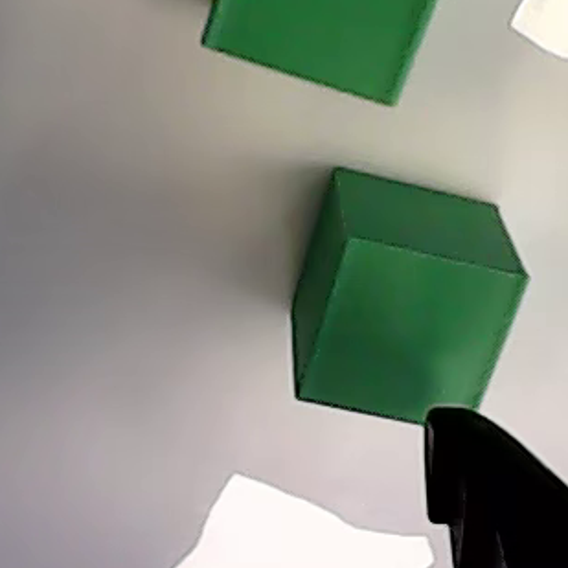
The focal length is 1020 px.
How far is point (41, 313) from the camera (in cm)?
13.3
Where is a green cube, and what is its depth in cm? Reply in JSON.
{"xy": [412, 280], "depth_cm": 11.0}
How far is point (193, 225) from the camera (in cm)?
12.9
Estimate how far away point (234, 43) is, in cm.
9.9
